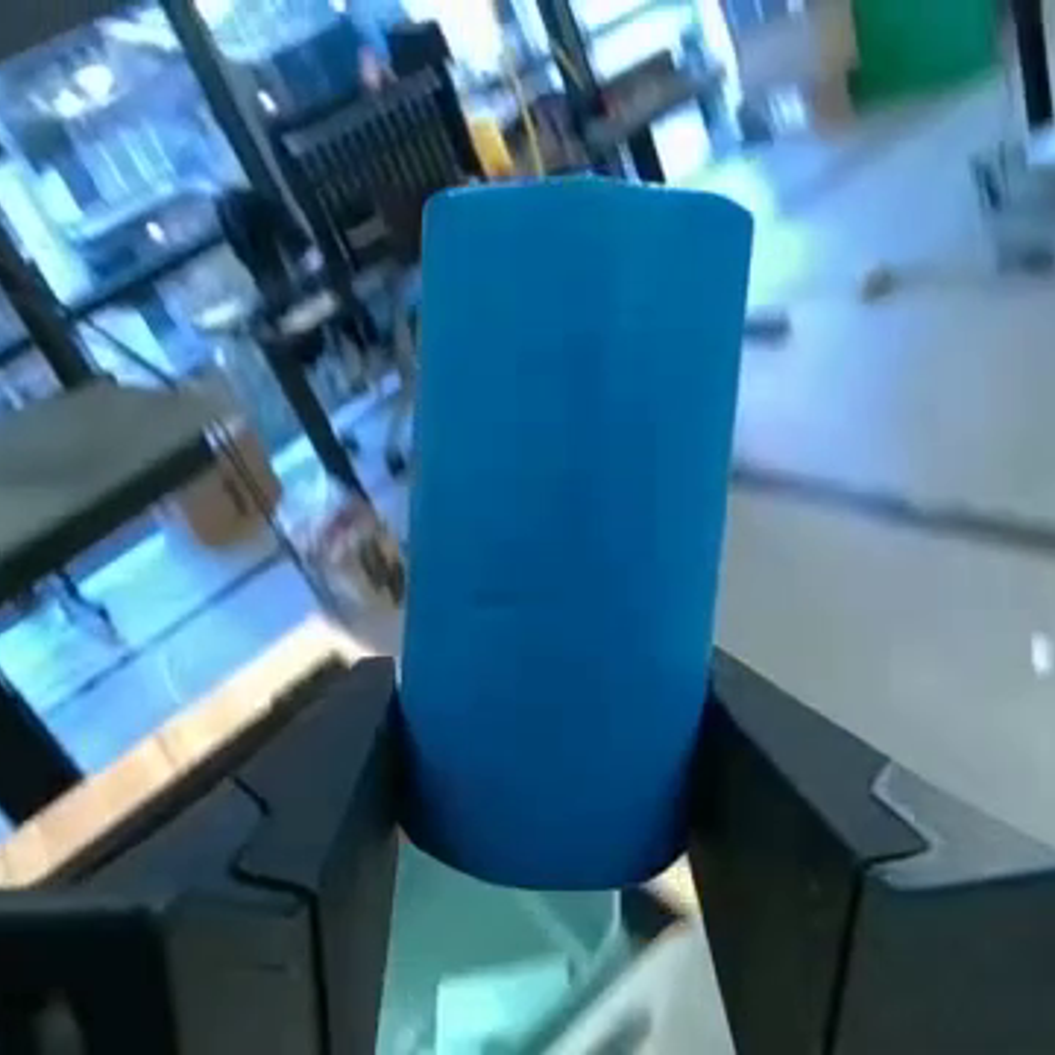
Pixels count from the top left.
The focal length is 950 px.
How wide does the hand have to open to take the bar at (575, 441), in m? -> 0.029m
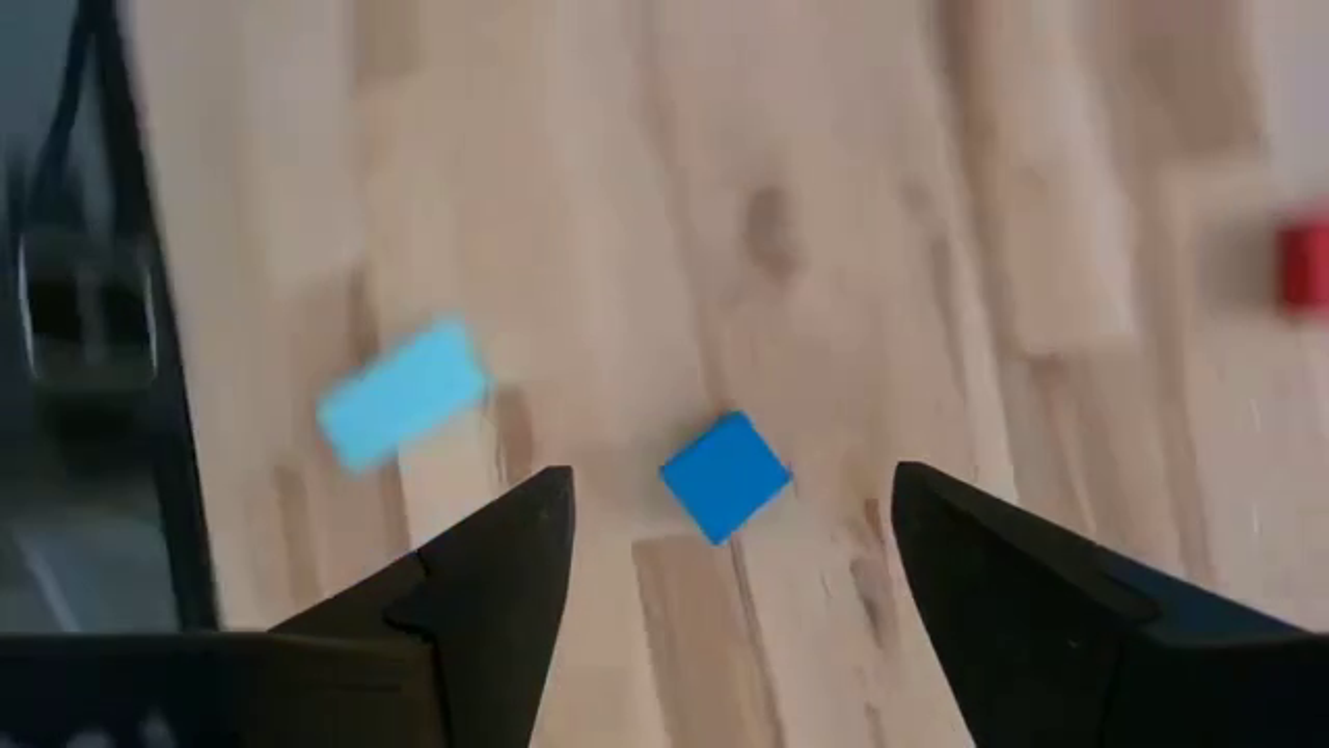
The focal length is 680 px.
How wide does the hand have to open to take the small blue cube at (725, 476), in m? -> 0.037m
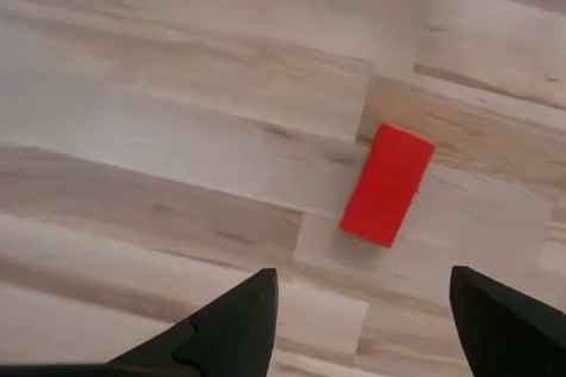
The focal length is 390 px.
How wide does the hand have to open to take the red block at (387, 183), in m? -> 0.031m
